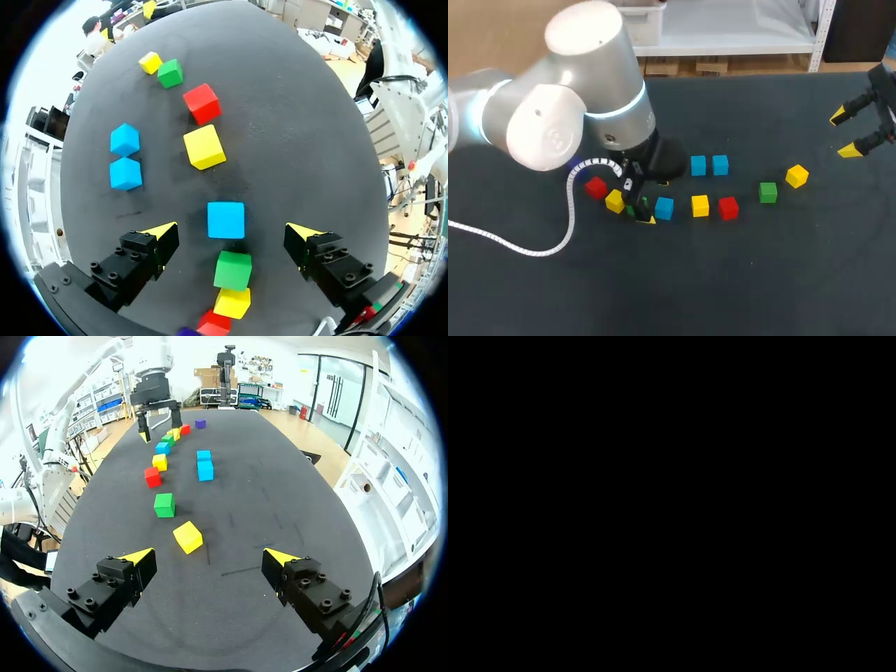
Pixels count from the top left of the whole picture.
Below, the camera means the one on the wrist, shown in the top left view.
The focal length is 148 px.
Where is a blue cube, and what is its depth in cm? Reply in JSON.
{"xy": [227, 220], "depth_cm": 11.7}
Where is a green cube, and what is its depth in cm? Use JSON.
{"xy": [232, 271], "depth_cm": 10.8}
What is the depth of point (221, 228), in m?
0.12
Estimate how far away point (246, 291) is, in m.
0.12
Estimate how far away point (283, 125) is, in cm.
15.8
